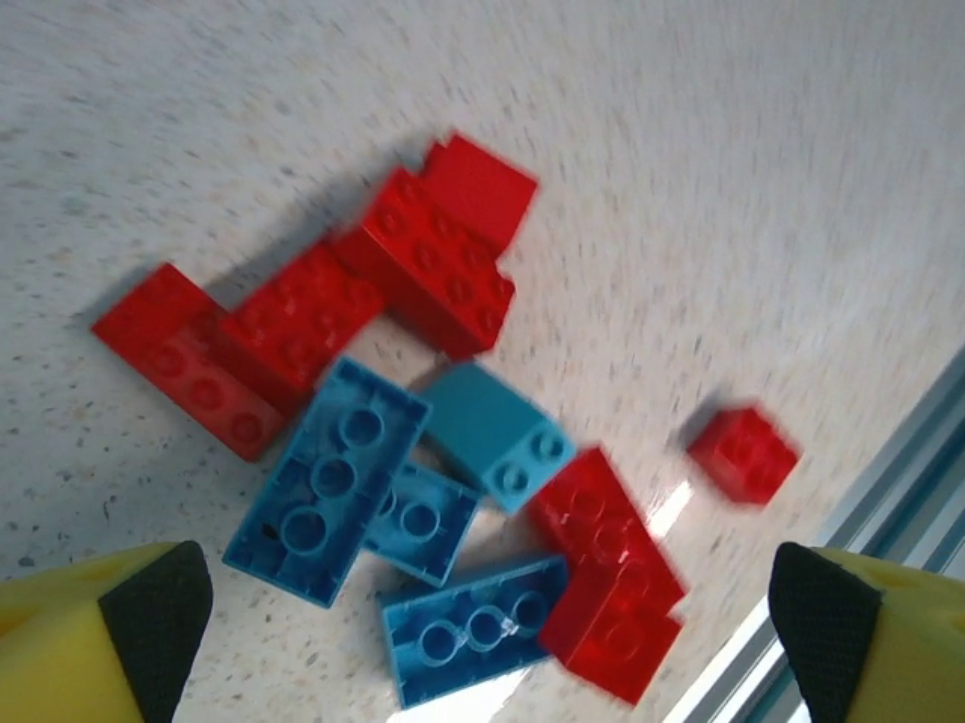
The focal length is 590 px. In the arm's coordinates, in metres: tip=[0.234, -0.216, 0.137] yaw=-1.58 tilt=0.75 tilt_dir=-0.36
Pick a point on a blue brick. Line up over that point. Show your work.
Blue brick: pixel (299, 538)
Where the gripper would land: (394, 535)
Offset right in the picture ~ -0.030 m
Offset up in the picture ~ 0.001 m
Picture right, in the arm's axes = (cos(yaw), sin(yaw)) = (cos(-1.58), sin(-1.58)) = (-0.009, -1.000)
Picture up, in the arm's axes = (-sin(yaw), cos(yaw)) = (1.000, -0.009)
Move = offset right * picture right + offset up * picture up = -0.030 * (-0.009, -1.000) + 0.001 * (1.000, -0.009) = (0.001, 0.030) m
Goal = tip + move = (0.234, -0.216) + (0.001, 0.030) = (0.235, -0.186) m
Distance to move = sqrt(0.001**2 + 0.030**2) = 0.030 m
Lined up before the move (within 0.02 m)? 0.030 >= 0.02, so no
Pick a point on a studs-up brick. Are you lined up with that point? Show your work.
Studs-up brick: pixel (159, 330)
Where the gripper would land: (394, 535)
Offset right in the picture ~ -0.077 m
Offset up in the picture ~ 0.062 m
Picture right, in the arm's axes = (cos(yaw), sin(yaw)) = (cos(-1.58), sin(-1.58)) = (-0.009, -1.000)
Picture up, in the arm's axes = (-sin(yaw), cos(yaw)) = (1.000, -0.009)
Move = offset right * picture right + offset up * picture up = -0.077 * (-0.009, -1.000) + 0.062 * (1.000, -0.009) = (0.063, 0.076) m
Goal = tip + move = (0.234, -0.216) + (0.063, 0.076) = (0.297, -0.140) m
Distance to move = sqrt(0.063**2 + 0.076**2) = 0.099 m
Lined up (within 0.02 m)? 0.099 >= 0.02, so no
